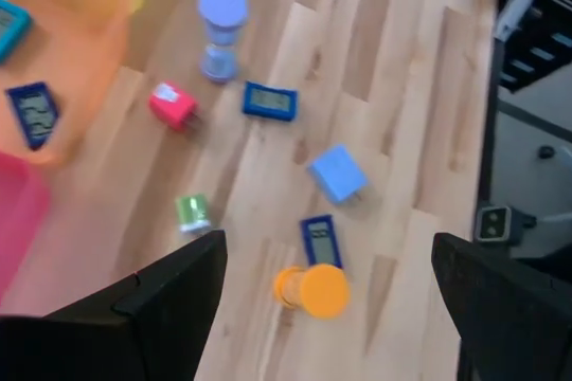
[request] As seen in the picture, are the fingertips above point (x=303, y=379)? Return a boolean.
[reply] True
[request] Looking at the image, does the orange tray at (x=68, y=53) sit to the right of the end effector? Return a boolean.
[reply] False
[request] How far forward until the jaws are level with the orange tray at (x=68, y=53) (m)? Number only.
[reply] 0.293
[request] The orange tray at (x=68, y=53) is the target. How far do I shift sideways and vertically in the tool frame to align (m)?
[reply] 0.256 to the left, 0.073 up
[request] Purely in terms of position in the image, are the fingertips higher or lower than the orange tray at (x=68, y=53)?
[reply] Lower
